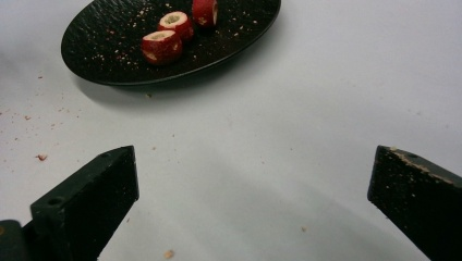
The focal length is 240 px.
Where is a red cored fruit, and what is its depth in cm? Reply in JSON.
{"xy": [160, 44], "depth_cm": 17.6}
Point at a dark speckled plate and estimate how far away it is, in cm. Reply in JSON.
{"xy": [106, 30], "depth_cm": 23.6}
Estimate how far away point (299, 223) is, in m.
0.12
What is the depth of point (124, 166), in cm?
8.1
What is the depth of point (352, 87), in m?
0.16
